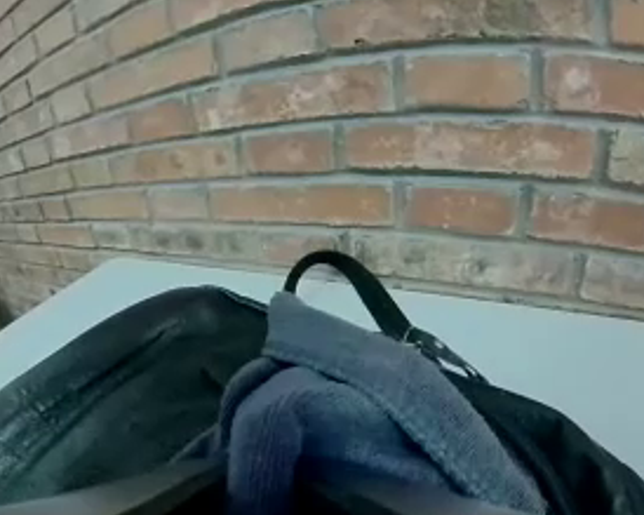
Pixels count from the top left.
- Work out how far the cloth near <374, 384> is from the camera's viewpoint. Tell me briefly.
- It's 11 centimeters away.
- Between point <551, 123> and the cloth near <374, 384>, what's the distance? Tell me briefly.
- roughly 30 centimeters
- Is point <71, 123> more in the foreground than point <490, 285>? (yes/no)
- No.
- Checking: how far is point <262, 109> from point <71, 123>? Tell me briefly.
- About 36 centimeters, straight-line.
